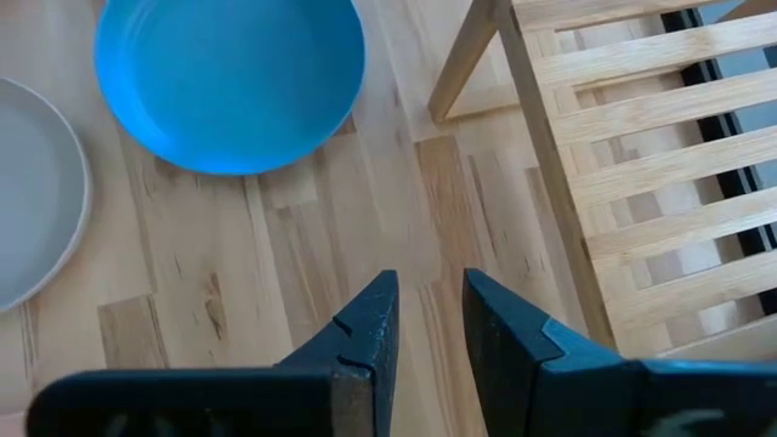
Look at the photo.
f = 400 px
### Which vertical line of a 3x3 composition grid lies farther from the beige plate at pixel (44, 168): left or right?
Right.

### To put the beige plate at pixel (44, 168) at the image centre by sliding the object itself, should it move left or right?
Right.

